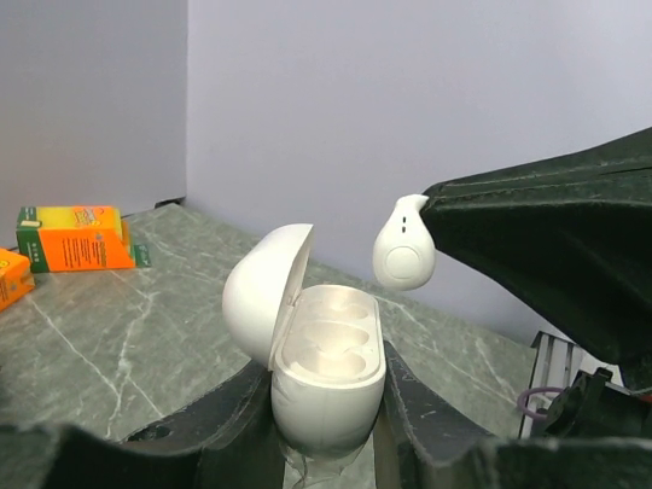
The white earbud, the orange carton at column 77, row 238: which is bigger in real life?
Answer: orange carton
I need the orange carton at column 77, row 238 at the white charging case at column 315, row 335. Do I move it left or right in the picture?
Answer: right
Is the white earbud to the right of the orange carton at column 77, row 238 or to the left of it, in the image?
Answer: right
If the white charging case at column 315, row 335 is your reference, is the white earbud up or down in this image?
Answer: up
